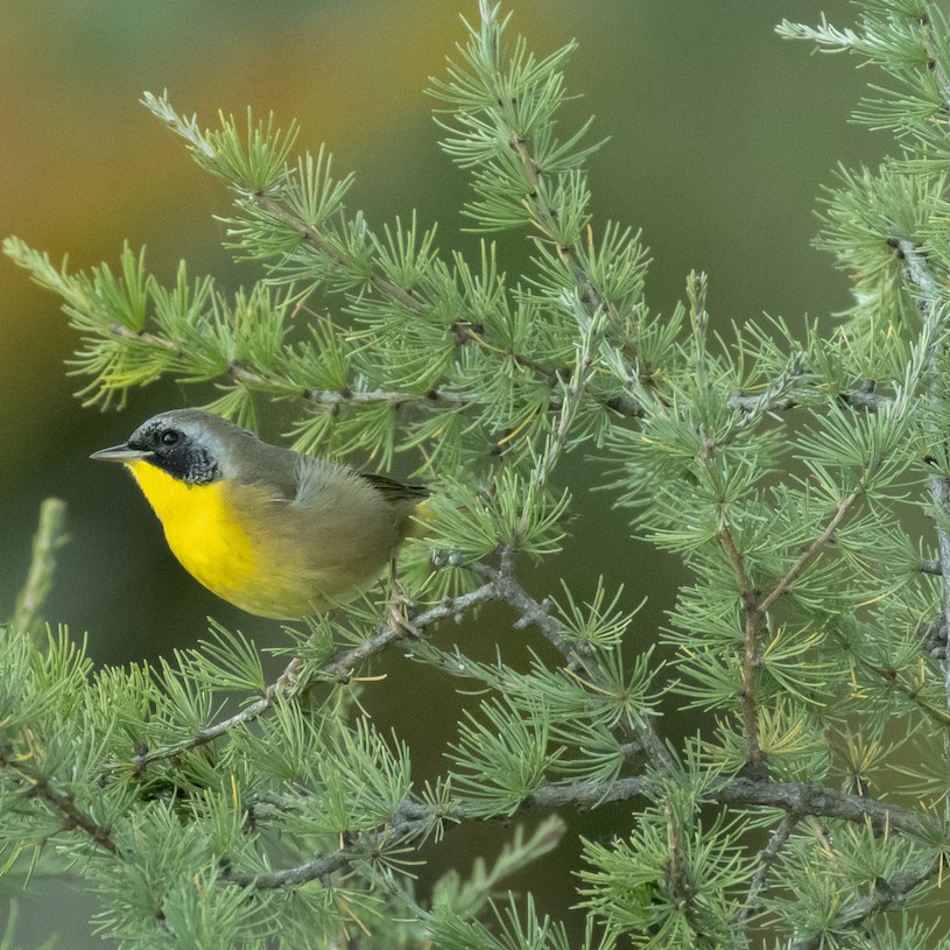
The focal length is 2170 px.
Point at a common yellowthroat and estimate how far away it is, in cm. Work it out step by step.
Location: (261, 512)
Edge pixels: (99, 450), (387, 560)
Size in pixels = √((387 − 99)² + (560 − 450)²) = 308 px
Physical size ≈ 8.3 cm
Distance from the camera = focal length × physical size / size in pixels = 2170 × 8.3 / 308 = 58.5 cm
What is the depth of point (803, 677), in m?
0.431
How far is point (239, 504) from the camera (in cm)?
58.4
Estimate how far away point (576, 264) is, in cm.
46.1
